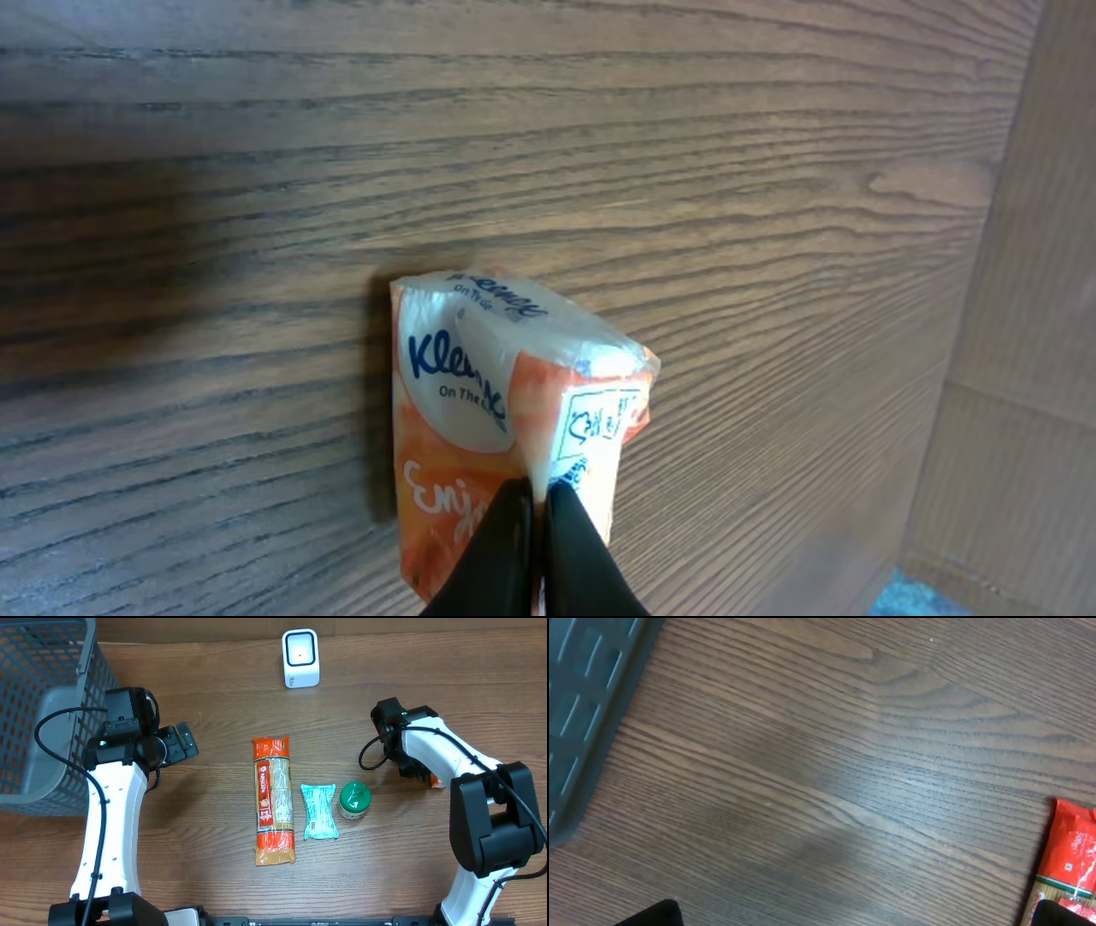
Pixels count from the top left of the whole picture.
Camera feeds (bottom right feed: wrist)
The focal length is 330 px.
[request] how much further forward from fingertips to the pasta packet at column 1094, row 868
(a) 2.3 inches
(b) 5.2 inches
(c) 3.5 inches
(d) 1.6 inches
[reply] (b)
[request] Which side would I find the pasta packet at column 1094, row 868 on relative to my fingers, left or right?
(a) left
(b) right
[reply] (b)
